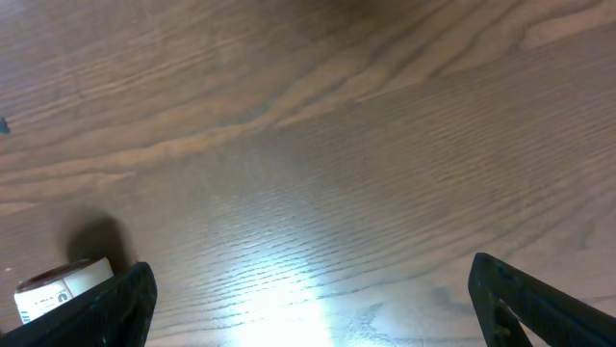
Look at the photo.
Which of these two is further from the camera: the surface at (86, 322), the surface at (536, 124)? the surface at (536, 124)
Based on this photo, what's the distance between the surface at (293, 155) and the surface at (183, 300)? 17.5 centimeters
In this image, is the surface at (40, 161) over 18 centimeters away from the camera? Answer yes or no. yes
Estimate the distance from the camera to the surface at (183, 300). 29.8 centimeters
